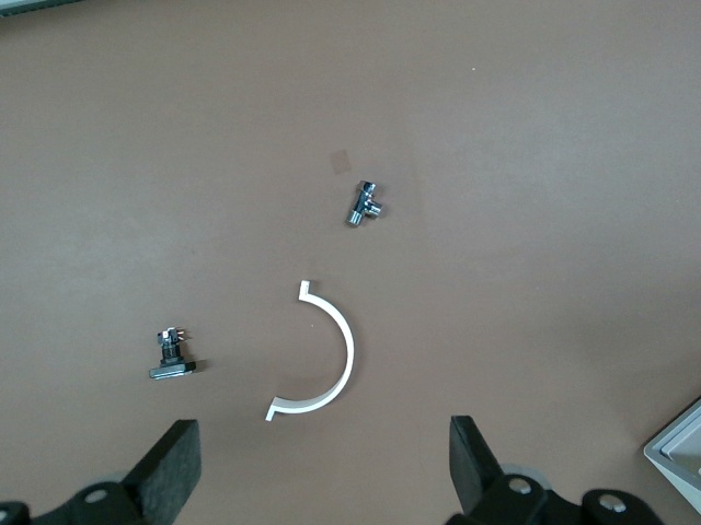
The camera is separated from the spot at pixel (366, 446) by 57.2 cm.
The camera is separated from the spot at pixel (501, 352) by 56.4 cm.
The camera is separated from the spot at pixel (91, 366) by 57.7 cm.
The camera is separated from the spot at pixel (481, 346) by 56.5 cm.
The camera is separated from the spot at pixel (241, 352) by 57.2 cm.
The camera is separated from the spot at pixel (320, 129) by 56.0 cm.
